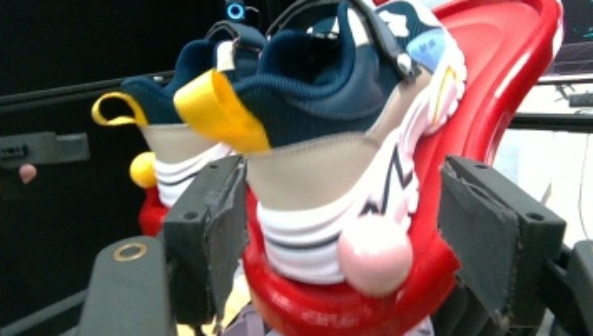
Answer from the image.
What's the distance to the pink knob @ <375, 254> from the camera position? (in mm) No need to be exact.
138 mm.

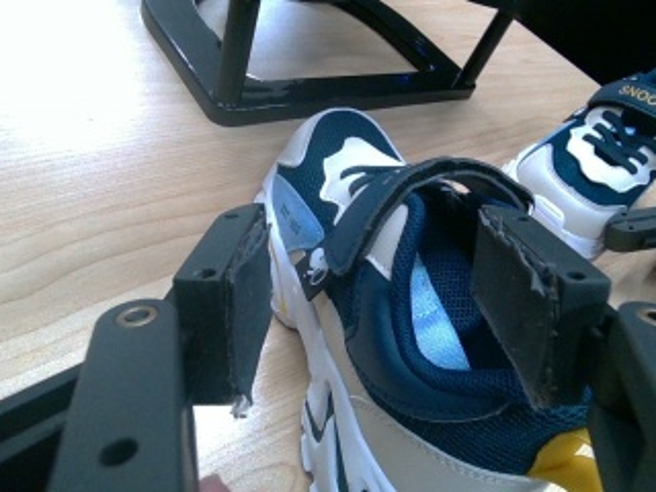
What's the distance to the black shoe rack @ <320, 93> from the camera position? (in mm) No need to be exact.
320 mm.

